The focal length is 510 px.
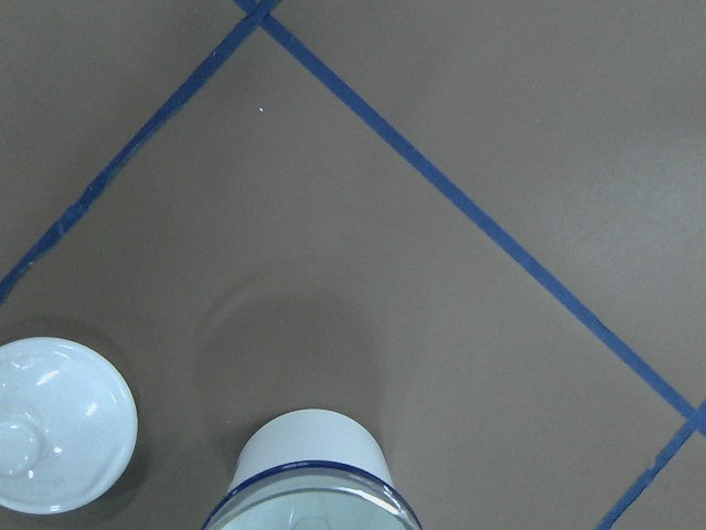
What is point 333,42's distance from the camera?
320 mm

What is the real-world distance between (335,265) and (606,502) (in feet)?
0.80

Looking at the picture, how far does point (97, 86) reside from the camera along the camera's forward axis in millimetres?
309

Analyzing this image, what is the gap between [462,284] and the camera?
1.090 ft

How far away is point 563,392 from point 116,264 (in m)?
0.30

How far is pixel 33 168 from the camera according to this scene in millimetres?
308

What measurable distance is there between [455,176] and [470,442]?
0.571 ft

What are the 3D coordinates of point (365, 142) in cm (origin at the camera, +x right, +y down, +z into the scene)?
(0.8, -7.9, 32.4)

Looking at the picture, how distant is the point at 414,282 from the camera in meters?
0.33

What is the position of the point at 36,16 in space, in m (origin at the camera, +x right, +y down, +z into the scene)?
(-0.189, -0.151, 0.305)

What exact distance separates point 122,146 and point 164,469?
0.663 feet

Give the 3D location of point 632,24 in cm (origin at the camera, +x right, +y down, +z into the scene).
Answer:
(18.2, -15.9, 33.3)

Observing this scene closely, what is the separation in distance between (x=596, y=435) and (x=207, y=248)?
0.929ft

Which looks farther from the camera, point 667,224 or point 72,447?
point 667,224

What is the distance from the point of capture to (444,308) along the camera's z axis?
1.089ft

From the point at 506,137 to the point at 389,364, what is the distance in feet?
0.54

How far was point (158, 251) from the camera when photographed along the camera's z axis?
31.6 cm

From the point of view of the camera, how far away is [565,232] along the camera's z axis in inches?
13.23

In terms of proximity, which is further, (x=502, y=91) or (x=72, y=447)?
(x=502, y=91)

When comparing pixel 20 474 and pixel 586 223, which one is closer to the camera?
pixel 20 474

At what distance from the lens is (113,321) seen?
1.037 ft
